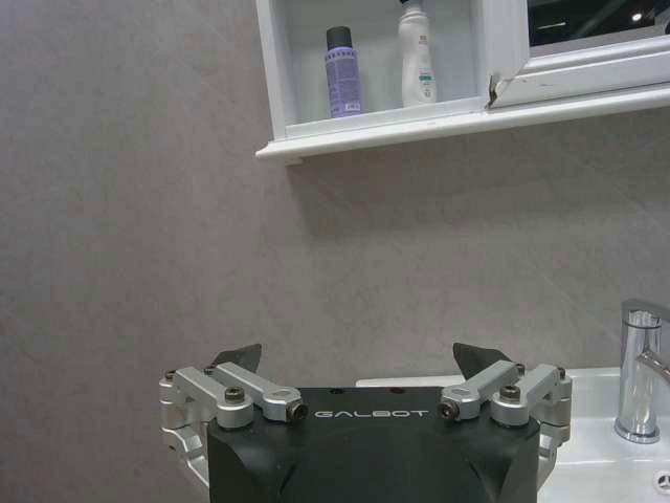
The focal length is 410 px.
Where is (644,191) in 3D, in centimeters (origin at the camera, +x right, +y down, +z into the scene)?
(42.3, -9.0, 56.2)

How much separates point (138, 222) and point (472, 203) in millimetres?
541

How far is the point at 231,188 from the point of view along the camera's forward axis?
2.135 ft

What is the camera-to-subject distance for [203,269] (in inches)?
27.12

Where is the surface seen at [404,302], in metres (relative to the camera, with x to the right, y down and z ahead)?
(0.106, 0.071, 0.648)

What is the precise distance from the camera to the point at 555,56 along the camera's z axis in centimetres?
45.7

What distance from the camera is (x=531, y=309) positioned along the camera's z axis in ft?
2.04

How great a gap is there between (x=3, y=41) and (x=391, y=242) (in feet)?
2.31

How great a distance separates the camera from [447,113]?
50.5 centimetres

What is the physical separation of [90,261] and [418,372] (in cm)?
59.8

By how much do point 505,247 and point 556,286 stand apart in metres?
0.10

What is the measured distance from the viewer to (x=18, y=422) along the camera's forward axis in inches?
32.00

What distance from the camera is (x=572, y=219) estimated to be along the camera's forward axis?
584mm

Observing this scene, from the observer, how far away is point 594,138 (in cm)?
55.6

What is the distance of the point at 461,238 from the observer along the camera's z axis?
0.61 m

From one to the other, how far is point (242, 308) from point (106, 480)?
49.5cm

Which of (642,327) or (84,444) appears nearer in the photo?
(642,327)

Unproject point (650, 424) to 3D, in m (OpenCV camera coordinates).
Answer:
(0.431, 0.232, 0.561)

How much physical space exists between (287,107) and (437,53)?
0.22 m

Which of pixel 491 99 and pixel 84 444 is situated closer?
pixel 491 99
